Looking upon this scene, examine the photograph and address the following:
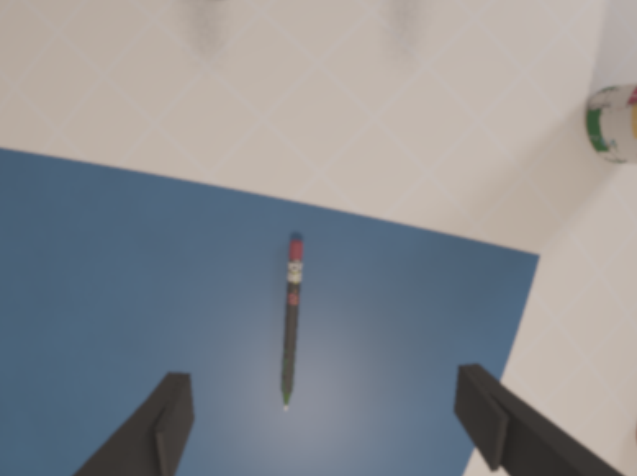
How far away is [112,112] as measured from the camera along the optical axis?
288mm

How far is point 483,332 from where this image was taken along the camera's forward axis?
12.77 inches

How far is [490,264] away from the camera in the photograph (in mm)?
316

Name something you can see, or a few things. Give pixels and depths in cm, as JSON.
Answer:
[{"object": "pen", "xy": [292, 319], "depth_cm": 30.7}]

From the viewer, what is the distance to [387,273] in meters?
0.314

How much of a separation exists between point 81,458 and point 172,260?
183mm

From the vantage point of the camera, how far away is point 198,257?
30.6 cm

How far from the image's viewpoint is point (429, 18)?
0.288 metres

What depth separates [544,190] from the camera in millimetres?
310

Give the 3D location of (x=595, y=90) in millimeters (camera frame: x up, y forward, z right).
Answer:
(102, 299, 192)

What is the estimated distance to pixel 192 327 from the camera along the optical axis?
1.031 feet

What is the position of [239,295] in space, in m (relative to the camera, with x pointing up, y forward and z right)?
(-0.036, 0.312, -0.050)

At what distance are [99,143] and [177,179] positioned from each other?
5.8 cm
